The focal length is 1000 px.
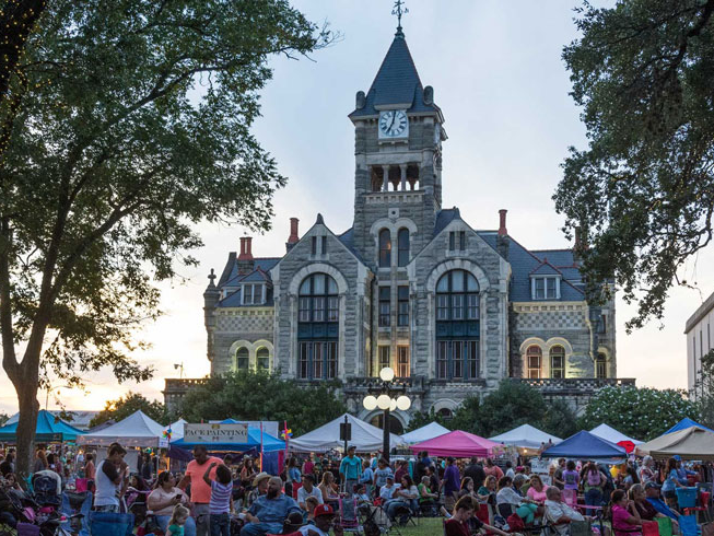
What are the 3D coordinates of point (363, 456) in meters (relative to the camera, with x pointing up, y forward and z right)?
(-9.47, 50.16, 0.33)

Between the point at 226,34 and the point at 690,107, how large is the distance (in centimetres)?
962

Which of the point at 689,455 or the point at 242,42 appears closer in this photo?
the point at 242,42

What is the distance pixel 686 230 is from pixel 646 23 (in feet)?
13.6

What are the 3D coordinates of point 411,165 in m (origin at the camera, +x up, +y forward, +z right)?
(6.07, 59.32, 3.25)

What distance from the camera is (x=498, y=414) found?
160 ft

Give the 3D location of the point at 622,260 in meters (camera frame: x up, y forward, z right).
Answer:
(0.13, 18.64, 4.96)

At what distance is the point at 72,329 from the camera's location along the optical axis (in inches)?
899

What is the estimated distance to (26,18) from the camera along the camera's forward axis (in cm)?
1360

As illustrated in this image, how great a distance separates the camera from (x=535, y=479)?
64.3 feet

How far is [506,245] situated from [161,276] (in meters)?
38.0

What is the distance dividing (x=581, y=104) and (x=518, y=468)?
17553 mm

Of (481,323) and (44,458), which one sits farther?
(481,323)

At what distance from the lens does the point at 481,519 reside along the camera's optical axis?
664 inches

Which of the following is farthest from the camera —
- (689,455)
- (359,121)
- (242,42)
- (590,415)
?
(359,121)

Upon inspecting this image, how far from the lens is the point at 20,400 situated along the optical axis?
2198cm

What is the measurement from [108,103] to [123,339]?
22.9 feet

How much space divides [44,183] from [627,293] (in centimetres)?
1194

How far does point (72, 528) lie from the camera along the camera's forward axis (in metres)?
18.1

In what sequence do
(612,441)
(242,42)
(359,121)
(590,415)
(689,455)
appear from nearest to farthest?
(242,42)
(689,455)
(612,441)
(590,415)
(359,121)

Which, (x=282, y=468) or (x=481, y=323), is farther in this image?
(x=481, y=323)

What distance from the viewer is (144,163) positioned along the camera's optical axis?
74.5 ft

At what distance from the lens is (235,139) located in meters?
23.3
